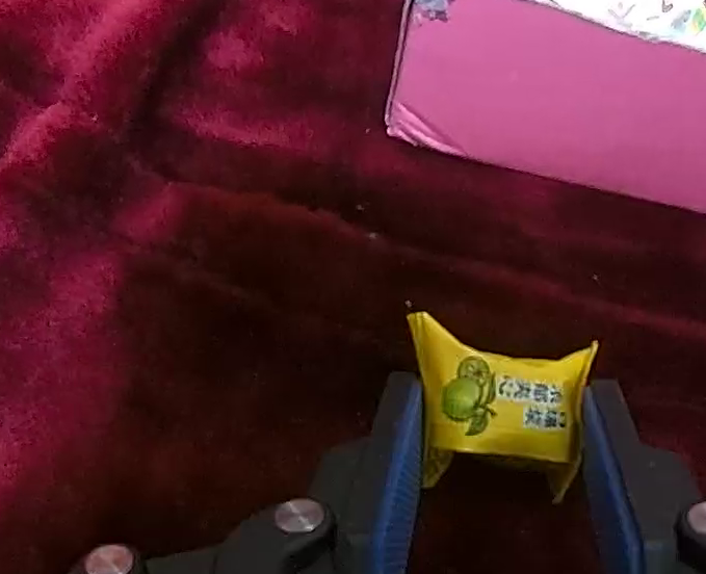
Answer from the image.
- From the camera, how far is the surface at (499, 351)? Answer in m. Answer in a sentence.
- The z-distance from the camera to the surface at (499, 351) is 0.129m.
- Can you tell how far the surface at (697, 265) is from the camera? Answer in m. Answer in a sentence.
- Measured from the camera, the surface at (697, 265) is 0.143m away.
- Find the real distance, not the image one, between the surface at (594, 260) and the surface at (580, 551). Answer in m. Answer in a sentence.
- The direct distance between the surface at (594, 260) and the surface at (580, 551) works out to 0.068m.
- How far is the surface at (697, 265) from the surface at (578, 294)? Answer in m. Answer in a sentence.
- The direct distance between the surface at (697, 265) and the surface at (578, 294) works out to 0.036m.
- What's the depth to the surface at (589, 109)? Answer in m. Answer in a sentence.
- The estimated depth of the surface at (589, 109) from the camera is 0.131m.
